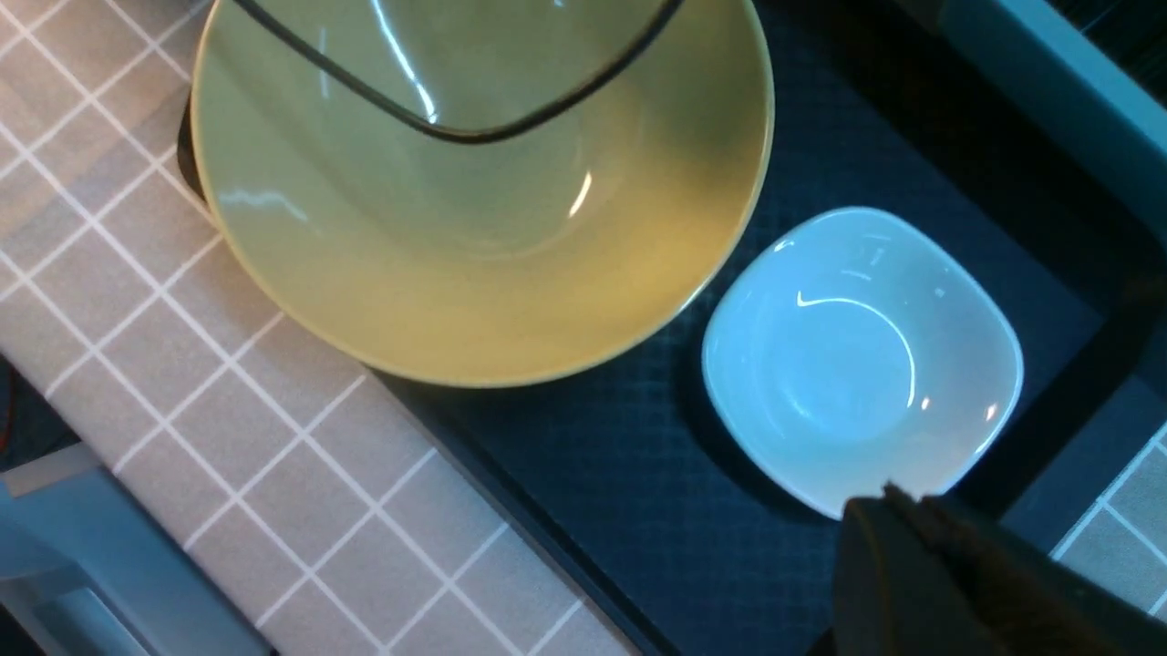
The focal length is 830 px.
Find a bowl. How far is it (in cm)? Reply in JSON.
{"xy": [861, 349], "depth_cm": 39.3}
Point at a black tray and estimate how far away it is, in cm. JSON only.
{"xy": [602, 454], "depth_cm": 38.5}
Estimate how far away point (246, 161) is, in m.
0.346
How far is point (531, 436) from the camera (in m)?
0.385
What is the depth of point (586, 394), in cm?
38.9
